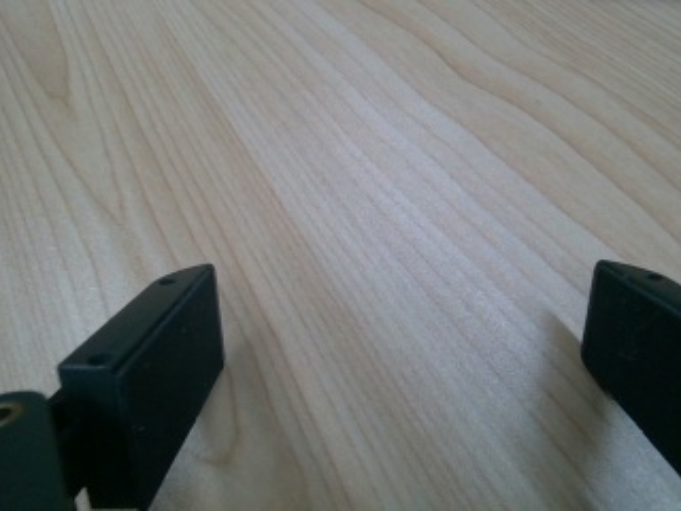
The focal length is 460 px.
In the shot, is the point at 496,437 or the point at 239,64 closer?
the point at 496,437

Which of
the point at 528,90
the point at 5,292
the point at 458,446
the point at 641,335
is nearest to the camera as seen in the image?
the point at 641,335

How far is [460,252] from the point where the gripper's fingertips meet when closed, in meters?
0.017

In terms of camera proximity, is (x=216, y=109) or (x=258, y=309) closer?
(x=258, y=309)

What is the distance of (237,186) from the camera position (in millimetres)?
125

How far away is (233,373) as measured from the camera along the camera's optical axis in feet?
0.332

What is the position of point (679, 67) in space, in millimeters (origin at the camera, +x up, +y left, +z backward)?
(61, -109, -143)

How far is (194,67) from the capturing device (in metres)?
0.149

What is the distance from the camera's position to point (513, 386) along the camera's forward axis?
9.7 cm

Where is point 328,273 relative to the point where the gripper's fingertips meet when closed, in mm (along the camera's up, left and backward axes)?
(2, 17, 0)

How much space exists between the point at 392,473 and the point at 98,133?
0.396 feet

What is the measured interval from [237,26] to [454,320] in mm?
123

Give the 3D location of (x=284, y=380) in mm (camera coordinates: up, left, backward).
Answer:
(-27, 12, -100)

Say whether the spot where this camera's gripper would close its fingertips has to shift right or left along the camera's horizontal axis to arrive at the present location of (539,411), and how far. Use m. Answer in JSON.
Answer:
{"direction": "right", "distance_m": 0.027}

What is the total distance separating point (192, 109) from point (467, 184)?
0.083 metres

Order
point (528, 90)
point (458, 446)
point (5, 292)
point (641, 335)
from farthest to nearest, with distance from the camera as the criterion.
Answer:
point (528, 90) > point (5, 292) > point (458, 446) > point (641, 335)

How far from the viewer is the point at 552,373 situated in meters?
0.098

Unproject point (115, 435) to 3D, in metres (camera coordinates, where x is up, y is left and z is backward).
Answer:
(-0.022, 0.028, -0.058)

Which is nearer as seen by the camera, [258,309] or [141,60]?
[258,309]

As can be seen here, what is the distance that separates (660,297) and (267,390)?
75 millimetres

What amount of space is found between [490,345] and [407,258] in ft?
0.092

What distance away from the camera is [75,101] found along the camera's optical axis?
0.469 ft

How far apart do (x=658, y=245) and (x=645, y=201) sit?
1.4cm

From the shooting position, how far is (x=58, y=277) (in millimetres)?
114

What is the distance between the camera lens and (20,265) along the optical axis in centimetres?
11.6

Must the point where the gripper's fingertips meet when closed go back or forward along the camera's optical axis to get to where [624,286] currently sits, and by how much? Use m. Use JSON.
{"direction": "back", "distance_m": 0.037}

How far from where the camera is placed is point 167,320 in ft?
0.225
